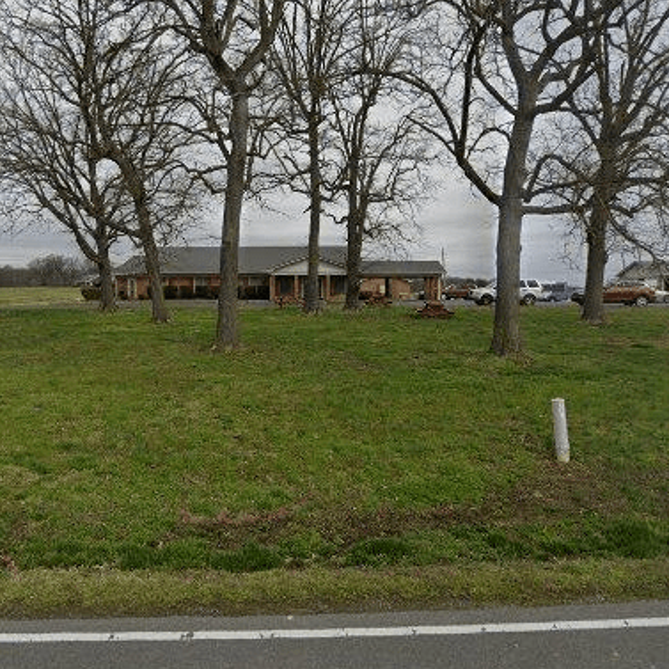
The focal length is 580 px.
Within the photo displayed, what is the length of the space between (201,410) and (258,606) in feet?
15.7

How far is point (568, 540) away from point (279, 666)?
315 cm

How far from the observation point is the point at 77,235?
2562 cm

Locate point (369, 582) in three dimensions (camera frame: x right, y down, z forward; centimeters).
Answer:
(24, 184, 451)

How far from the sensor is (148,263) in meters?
21.0

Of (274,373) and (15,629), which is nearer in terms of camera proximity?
(15,629)

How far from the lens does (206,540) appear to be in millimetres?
5172

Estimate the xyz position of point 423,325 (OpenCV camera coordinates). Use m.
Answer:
(2.80, -0.35, 19.27)

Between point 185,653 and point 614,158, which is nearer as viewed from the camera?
point 185,653

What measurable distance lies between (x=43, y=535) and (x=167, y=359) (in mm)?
7343

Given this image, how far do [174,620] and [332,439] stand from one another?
3.89 m

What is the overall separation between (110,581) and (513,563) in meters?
3.20

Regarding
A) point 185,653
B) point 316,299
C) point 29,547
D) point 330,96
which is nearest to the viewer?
point 185,653

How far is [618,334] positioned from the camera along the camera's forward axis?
1810 centimetres

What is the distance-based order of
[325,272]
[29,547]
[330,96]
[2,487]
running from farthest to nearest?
[325,272] → [330,96] → [2,487] → [29,547]

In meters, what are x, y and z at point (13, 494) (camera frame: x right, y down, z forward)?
(-3.32, 1.63, 5.75)

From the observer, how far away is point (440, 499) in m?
6.16

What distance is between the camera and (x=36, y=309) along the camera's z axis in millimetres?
27453

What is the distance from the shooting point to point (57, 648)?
11.4 feet

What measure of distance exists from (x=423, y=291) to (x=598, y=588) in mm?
49884

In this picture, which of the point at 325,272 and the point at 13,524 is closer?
the point at 13,524

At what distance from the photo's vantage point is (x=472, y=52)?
458 inches

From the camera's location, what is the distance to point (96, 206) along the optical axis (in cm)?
2276
